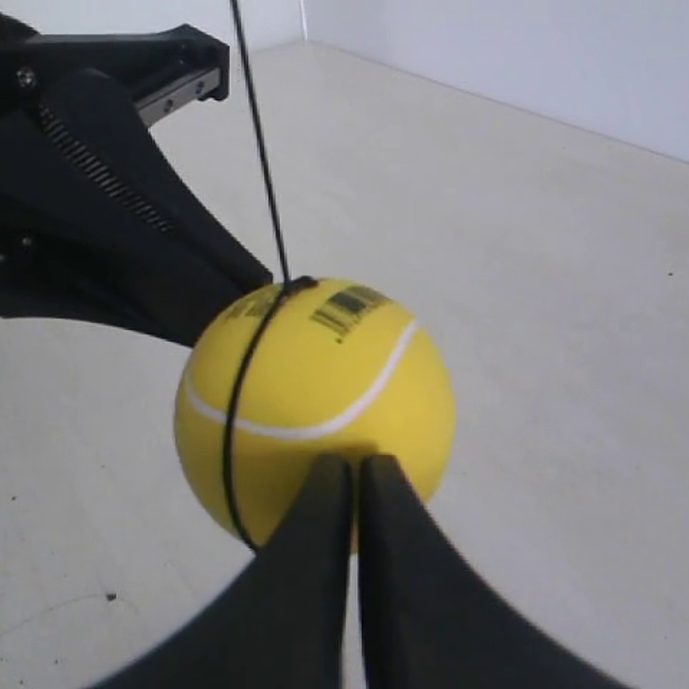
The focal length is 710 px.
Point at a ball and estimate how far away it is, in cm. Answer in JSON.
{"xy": [315, 402], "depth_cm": 11.1}
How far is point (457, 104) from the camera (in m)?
0.740
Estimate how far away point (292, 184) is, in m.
0.603
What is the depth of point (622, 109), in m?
0.598
